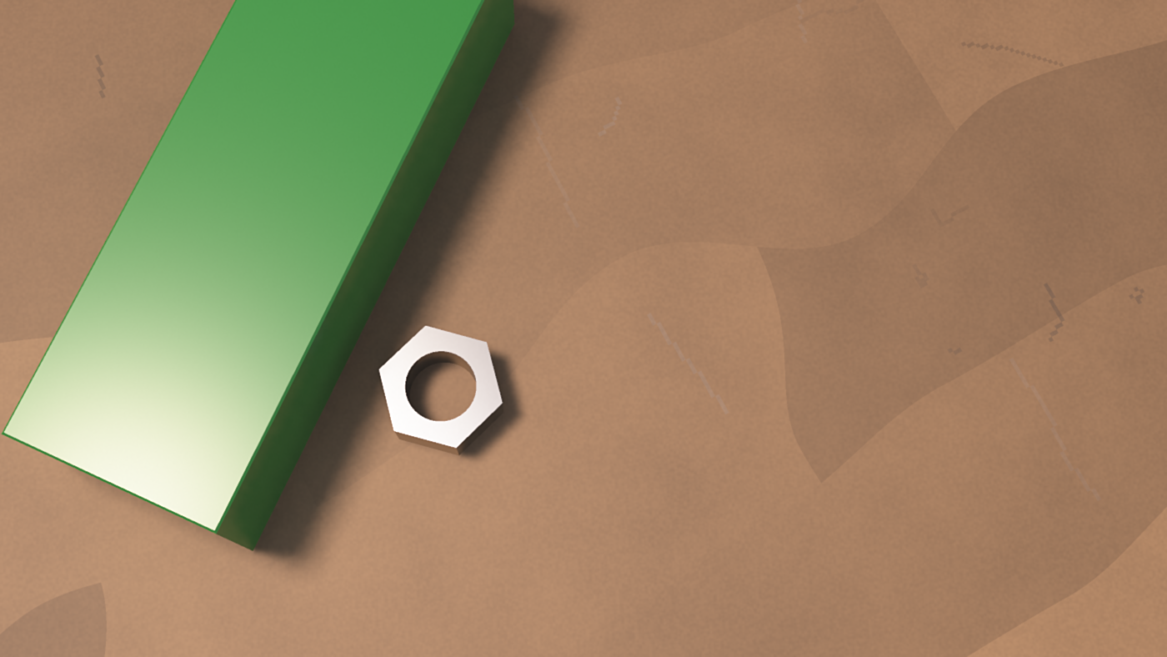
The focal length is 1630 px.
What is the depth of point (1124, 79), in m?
0.310
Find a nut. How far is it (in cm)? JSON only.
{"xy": [428, 354], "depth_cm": 28.6}
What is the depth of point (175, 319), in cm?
26.1
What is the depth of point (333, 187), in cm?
26.7
